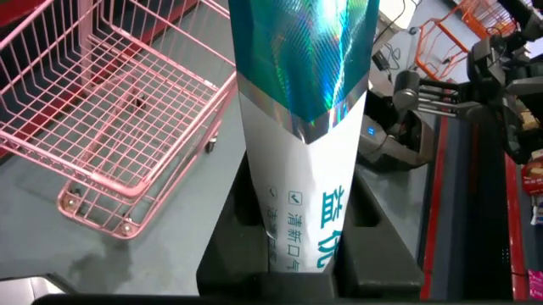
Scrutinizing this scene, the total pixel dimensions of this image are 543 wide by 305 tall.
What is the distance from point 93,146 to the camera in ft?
3.572

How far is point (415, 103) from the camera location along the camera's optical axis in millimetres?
1383

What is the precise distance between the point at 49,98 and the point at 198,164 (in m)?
0.588

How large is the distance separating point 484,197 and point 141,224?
70.25 inches

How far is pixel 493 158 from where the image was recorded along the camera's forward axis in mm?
1652

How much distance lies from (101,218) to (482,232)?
71.54 inches

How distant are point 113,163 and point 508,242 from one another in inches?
68.82

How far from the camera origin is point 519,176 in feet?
4.730

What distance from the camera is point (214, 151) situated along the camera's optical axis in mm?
1306

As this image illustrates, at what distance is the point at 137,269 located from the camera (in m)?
1.050

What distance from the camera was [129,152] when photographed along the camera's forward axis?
1.167 metres

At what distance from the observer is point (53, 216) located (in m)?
0.992

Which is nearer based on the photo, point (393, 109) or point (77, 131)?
point (77, 131)

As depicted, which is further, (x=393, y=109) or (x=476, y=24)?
(x=476, y=24)

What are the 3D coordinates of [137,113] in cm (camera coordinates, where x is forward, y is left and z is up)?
(123.6, 57.4, 17.9)

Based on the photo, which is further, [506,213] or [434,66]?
[434,66]

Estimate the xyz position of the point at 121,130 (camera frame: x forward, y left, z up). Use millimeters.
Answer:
(1167, 609, 98)
